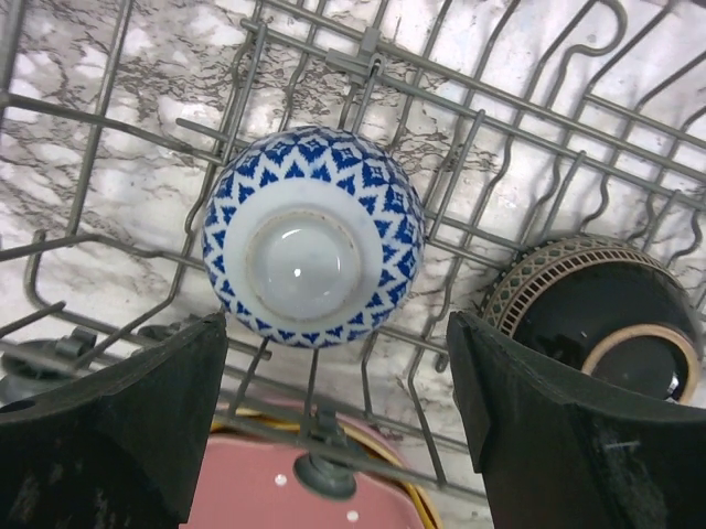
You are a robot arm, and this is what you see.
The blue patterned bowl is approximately 10.0 cm in width.
